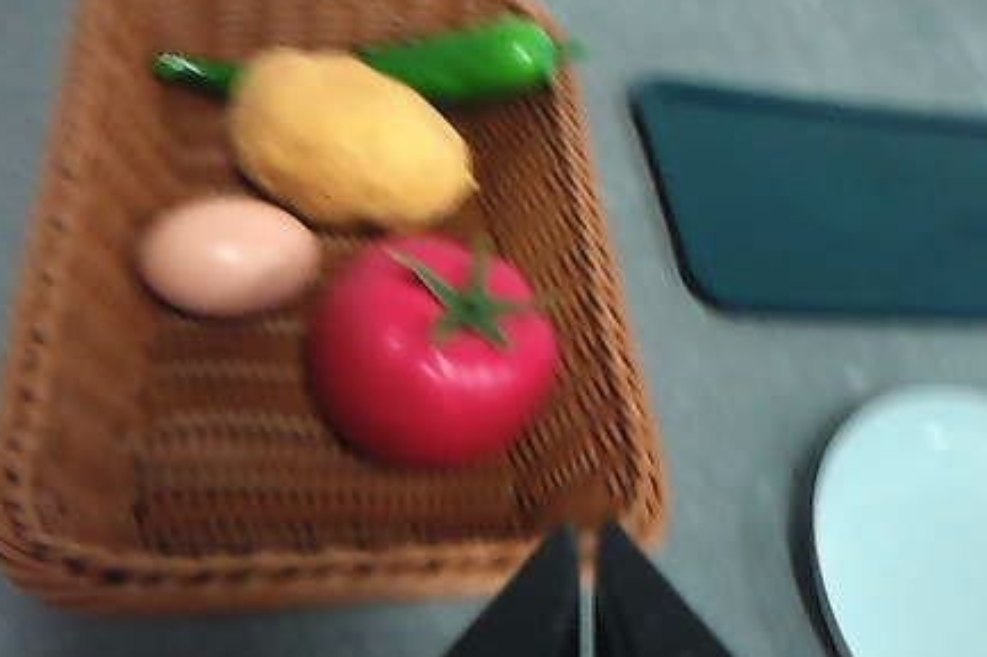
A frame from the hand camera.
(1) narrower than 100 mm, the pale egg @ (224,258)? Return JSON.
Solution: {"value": true}
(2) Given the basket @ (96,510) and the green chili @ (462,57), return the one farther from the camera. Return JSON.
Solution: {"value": "green chili"}
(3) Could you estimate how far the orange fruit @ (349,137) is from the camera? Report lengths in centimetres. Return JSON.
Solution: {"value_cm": 38.4}
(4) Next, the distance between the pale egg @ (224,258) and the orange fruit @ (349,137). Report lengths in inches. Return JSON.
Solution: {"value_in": 2.6}
